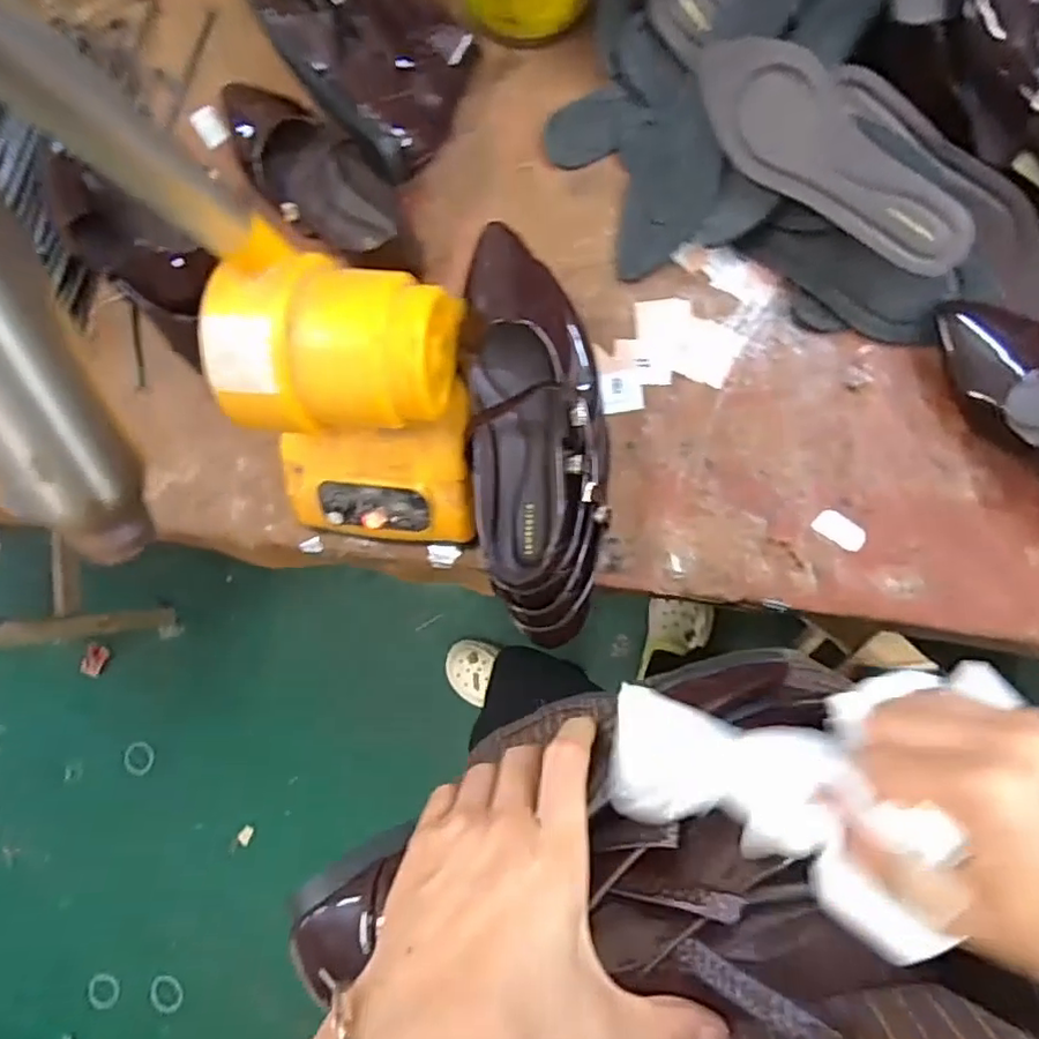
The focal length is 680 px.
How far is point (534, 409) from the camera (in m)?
0.498
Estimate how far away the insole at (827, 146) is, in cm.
51.3
